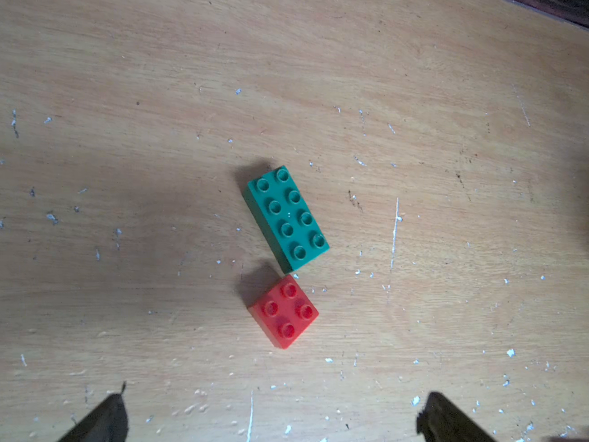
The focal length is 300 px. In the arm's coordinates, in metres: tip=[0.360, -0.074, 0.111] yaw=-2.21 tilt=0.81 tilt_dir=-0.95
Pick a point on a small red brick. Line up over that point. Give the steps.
Small red brick: pixel (285, 310)
Where the gripper would land: (215, 370)
Offset right in the picture ~ 0.040 m
Offset up in the picture ~ 0.033 m
Picture right, in the arm's axes = (cos(yaw), sin(yaw)) = (cos(-2.21), sin(-2.21)) = (-0.597, -0.803)
Picture up, in the arm's axes = (-sin(yaw), cos(yaw)) = (0.803, -0.597)
Move = offset right * picture right + offset up * picture up = 0.040 * (-0.597, -0.803) + 0.033 * (0.803, -0.597) = (0.003, -0.052) m
Goal = tip + move = (0.360, -0.074) + (0.003, -0.052) = (0.363, -0.126) m
Length of the move = sqrt(0.003**2 + (-0.052)**2) = 0.052 m
Lined up before moving (within 0.02 m)? 0.052 >= 0.02, so no
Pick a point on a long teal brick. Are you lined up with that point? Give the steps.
Long teal brick: pixel (287, 217)
Where the gripper would land: (215, 370)
Offset right in the picture ~ 0.043 m
Offset up in the picture ~ 0.092 m
Picture right, in the arm's axes = (cos(yaw), sin(yaw)) = (cos(-2.21), sin(-2.21)) = (-0.597, -0.803)
Picture up, in the arm's axes = (-sin(yaw), cos(yaw)) = (0.803, -0.597)
Move = offset right * picture right + offset up * picture up = 0.043 * (-0.597, -0.803) + 0.092 * (0.803, -0.597) = (0.048, -0.089) m
Goal = tip + move = (0.360, -0.074) + (0.048, -0.089) = (0.408, -0.163) m
Length of the move = sqrt(0.048**2 + (-0.089)**2) = 0.101 m
Lined up (within 0.02 m)? 0.101 >= 0.02, so no
